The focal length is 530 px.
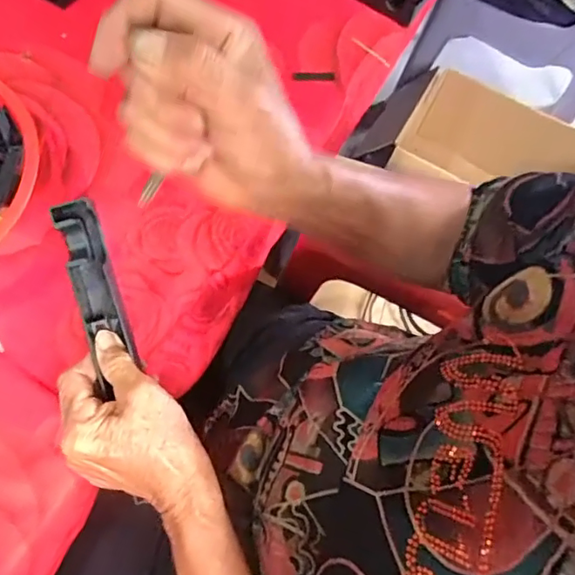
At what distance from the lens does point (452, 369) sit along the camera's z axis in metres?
0.283

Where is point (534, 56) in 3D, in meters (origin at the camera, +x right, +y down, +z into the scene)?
(0.426, -0.408, 0.993)

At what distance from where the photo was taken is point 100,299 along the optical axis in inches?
13.18

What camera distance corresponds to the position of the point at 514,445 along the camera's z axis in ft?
0.763

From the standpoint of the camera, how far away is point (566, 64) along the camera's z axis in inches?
39.75

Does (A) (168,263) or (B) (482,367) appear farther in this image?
(A) (168,263)

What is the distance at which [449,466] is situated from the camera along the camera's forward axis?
0.824 feet

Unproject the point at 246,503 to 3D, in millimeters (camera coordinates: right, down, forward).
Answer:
(-30, 144, 351)

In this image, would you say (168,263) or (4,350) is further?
(168,263)

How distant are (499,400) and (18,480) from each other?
0.311 metres

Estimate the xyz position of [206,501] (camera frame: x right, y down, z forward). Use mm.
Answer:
(-46, 120, 291)

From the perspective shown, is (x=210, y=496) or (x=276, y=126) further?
(x=210, y=496)

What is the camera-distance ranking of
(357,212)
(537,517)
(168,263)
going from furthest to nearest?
(168,263), (357,212), (537,517)

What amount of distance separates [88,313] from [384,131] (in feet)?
3.320

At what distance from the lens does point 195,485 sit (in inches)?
11.46

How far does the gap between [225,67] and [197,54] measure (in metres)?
0.014

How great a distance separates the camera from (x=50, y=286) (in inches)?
15.69

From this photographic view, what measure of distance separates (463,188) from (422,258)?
0.201 ft

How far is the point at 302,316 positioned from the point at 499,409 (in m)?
0.304

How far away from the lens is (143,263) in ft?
1.449

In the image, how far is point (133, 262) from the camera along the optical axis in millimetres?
440

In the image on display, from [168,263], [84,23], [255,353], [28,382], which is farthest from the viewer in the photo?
[84,23]

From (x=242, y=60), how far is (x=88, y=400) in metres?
0.204
